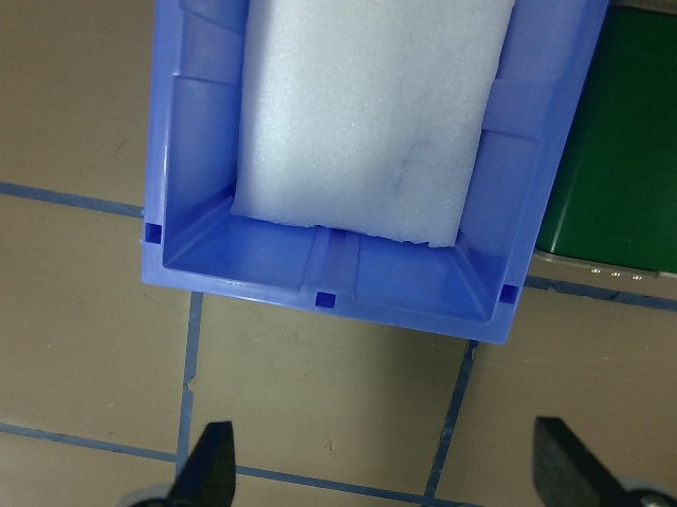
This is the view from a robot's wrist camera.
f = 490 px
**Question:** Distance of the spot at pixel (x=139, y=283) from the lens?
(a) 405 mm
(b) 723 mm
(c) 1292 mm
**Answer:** a

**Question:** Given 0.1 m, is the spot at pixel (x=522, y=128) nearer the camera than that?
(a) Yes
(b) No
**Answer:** b

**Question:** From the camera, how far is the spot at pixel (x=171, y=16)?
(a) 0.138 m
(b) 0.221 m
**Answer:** b

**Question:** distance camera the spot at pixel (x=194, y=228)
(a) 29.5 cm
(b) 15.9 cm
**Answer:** a

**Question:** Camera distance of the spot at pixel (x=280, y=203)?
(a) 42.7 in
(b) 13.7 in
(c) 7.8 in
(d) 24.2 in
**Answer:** b

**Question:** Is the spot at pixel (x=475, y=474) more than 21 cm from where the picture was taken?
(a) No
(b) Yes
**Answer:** b

